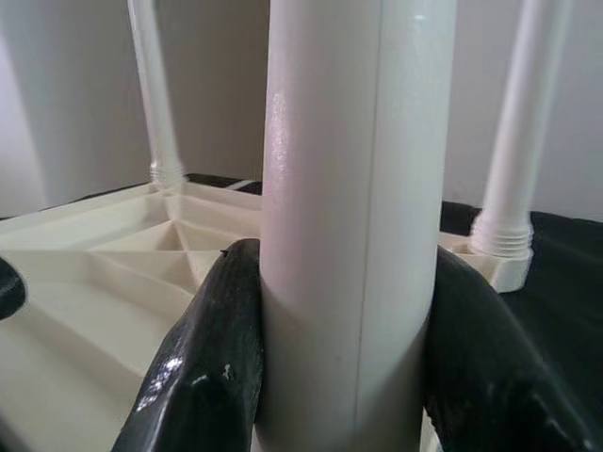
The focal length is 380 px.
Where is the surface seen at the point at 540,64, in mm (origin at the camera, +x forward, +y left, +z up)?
(293, -185, 121)

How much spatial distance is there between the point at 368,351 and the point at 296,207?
2.7cm

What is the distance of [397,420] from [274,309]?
2.9 centimetres

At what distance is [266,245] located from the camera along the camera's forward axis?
0.229ft

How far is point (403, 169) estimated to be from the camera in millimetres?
61

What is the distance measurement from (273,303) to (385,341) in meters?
0.020

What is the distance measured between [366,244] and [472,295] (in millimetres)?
21

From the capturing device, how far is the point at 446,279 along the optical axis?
69mm

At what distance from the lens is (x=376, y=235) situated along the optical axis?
0.200ft

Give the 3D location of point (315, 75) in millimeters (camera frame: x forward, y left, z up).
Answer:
(61, -2, 23)

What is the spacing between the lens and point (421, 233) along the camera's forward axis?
6.4 centimetres

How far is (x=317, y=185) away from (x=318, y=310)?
2.0 cm

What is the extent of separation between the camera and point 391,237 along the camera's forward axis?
0.202 ft

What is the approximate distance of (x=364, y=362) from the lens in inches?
2.48

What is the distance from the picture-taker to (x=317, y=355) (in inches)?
2.51

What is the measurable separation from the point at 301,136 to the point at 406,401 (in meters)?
0.050

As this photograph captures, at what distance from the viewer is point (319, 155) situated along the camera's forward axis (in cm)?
6.1

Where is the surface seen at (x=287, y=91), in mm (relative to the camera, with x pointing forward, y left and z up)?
(64, 2, 22)
